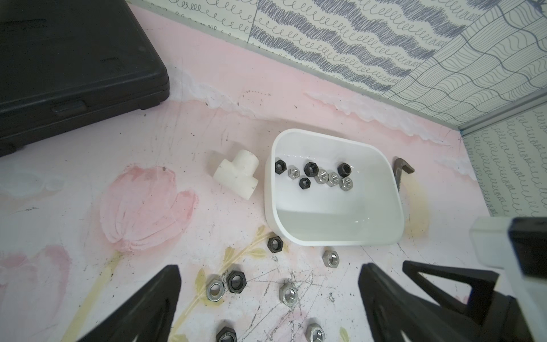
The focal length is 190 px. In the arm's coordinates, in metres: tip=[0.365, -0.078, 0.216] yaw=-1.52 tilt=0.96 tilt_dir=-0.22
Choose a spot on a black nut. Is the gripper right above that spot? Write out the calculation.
Black nut: pixel (236, 289)
Going straight down, the gripper lands at: (221, 268)
Gap right in the image ~ 0.021 m
Gap up in the image ~ -0.022 m
Image right, in the arm's axes = (cos(yaw), sin(yaw)) = (cos(-1.52), sin(-1.52)) = (0.051, -0.999)
Image up, in the arm's axes = (-sin(yaw), cos(yaw)) = (0.999, 0.051)
Move = gap right * image right + gap up * image up = 0.021 * (0.051, -0.999) + (-0.022) * (0.999, 0.051) = (-0.021, -0.022) m
Target = tip + move = (0.365, -0.078) + (-0.021, -0.022) = (0.344, -0.100) m
Distance to move = sqrt((-0.021)**2 + (-0.022)**2) = 0.030 m
Lined up (within 0.02 m)? 0.030 >= 0.02, so no
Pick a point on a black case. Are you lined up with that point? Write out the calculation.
Black case: pixel (82, 68)
Going straight down, the gripper lands at: (221, 268)
Gap right in the image ~ -0.193 m
Gap up in the image ~ 0.205 m
Image right, in the arm's axes = (cos(yaw), sin(yaw)) = (cos(-1.52), sin(-1.52)) = (0.051, -0.999)
Image up, in the arm's axes = (-sin(yaw), cos(yaw)) = (0.999, 0.051)
Move = gap right * image right + gap up * image up = -0.193 * (0.051, -0.999) + 0.205 * (0.999, 0.051) = (0.195, 0.203) m
Target = tip + move = (0.365, -0.078) + (0.195, 0.203) = (0.560, 0.125) m
Distance to move = sqrt(0.195**2 + 0.203**2) = 0.281 m
Lined up (within 0.02 m)? 0.281 >= 0.02, so no
